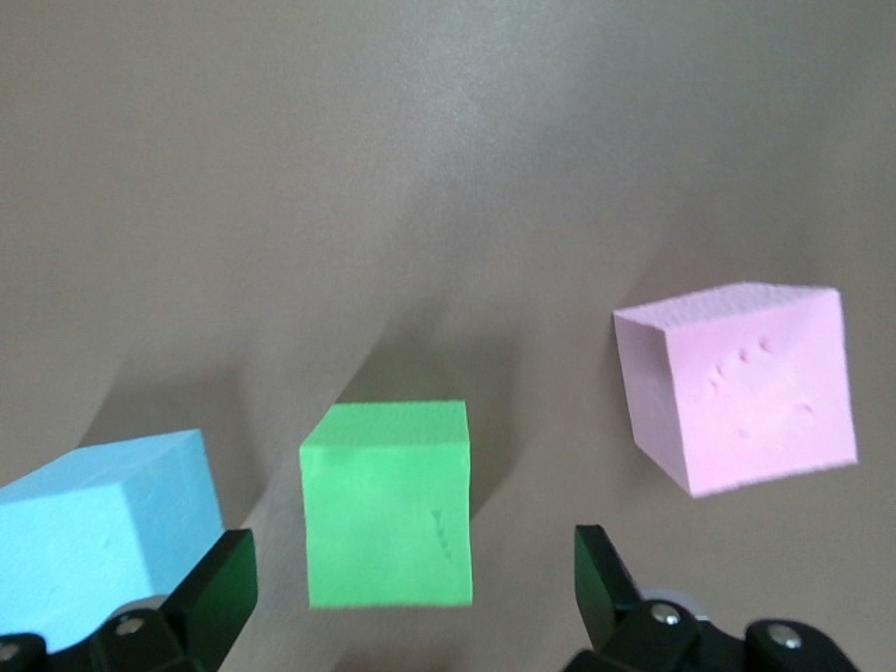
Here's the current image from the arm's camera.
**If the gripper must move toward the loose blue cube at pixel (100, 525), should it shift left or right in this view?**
left

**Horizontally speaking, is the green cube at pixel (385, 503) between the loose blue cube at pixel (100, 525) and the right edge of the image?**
yes

